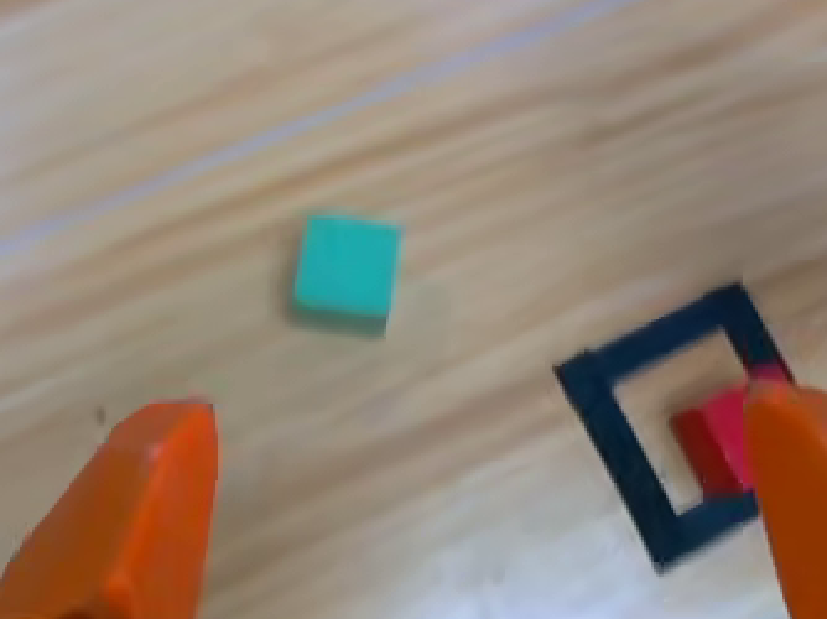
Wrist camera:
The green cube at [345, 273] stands 4.0 cm high.
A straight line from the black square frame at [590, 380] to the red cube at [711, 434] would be 5.9 cm long.
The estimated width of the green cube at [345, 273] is 4.0 cm.
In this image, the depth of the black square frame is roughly 44.4 cm.
